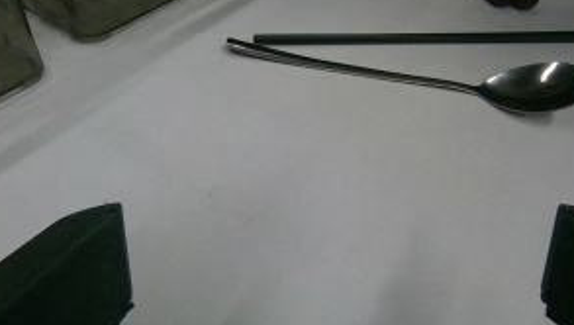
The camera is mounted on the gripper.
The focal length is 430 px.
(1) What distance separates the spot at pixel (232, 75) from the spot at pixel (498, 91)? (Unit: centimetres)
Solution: 13.6 centimetres
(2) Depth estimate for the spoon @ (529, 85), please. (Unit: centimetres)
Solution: 21.4 centimetres
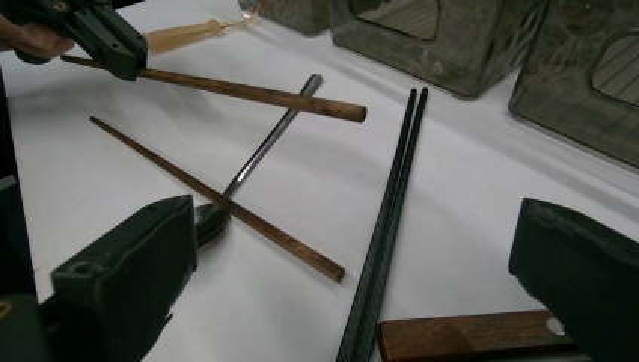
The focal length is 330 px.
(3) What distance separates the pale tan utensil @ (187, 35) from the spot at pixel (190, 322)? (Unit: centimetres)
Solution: 30.8 centimetres
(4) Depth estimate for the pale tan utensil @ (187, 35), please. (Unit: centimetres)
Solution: 34.6 centimetres
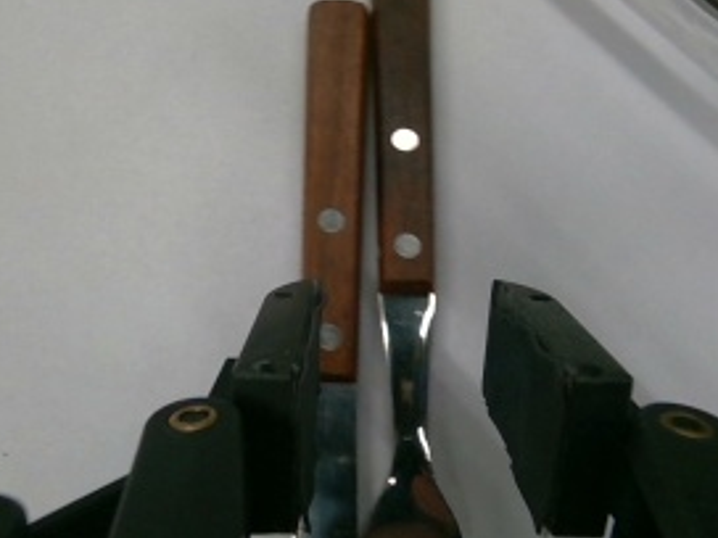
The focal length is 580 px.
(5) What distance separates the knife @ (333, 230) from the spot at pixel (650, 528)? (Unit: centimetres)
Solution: 9.2 centimetres
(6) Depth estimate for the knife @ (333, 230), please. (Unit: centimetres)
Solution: 13.6 centimetres
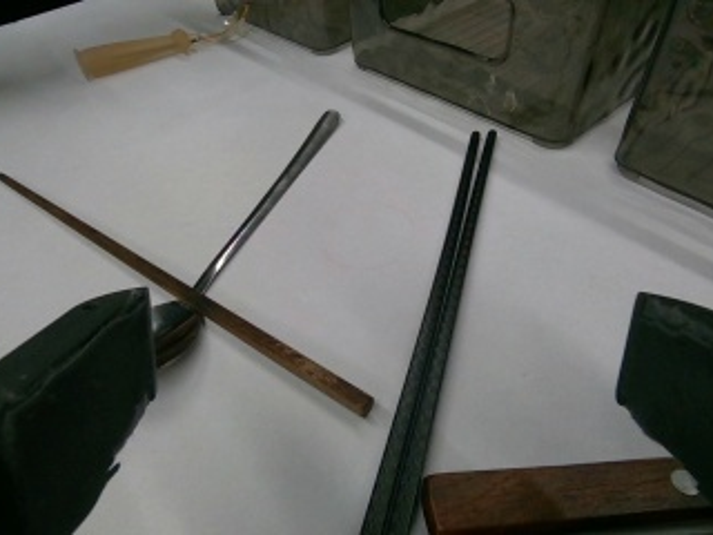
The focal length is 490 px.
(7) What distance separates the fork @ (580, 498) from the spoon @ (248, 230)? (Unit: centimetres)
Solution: 15.4 centimetres
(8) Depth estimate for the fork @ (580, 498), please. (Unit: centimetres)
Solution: 11.7 centimetres
